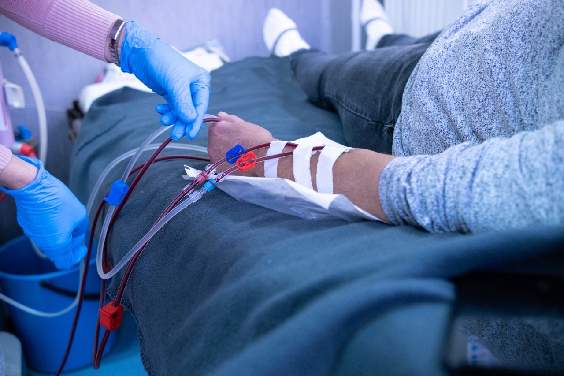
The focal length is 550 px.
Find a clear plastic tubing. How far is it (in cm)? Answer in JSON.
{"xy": [114, 207], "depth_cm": 84.5}
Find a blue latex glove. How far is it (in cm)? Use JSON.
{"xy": [167, 80], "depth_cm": 84.9}
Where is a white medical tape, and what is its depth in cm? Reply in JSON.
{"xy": [327, 168], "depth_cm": 71.3}
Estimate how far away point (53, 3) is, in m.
0.923
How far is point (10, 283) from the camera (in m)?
1.086
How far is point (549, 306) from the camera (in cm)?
48.3
